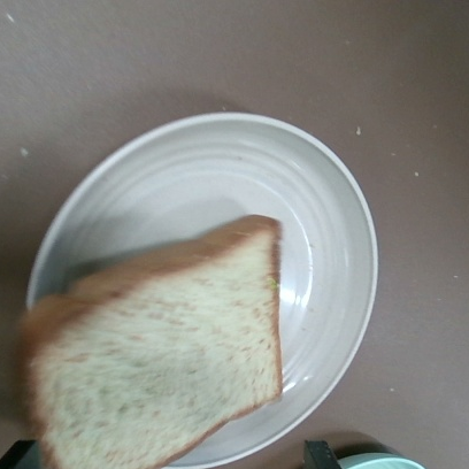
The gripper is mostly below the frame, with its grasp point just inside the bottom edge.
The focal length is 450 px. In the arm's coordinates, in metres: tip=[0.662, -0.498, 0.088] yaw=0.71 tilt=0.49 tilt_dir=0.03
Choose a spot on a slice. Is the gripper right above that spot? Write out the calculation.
Slice: pixel (158, 350)
Spot straight below the gripper: (140, 383)
Error right in the image: about 0.009 m
Error up in the image: about 0.013 m
Image right, in the arm's axes = (cos(yaw), sin(yaw)) = (cos(0.71), sin(0.71)) = (0.758, 0.652)
Image up, in the arm's axes = (-sin(yaw), cos(yaw)) = (-0.652, 0.758)
Move = error right * image right + error up * image up = 0.009 * (0.758, 0.652) + 0.013 * (-0.652, 0.758) = (-0.002, 0.016) m
Goal = tip + move = (0.662, -0.498) + (-0.002, 0.016) = (0.660, -0.482) m
Distance to move = sqrt((-0.002)^2 + 0.016^2) = 0.016 m
Lined up (within 0.02 m)? 0.016 < 0.02, so yes
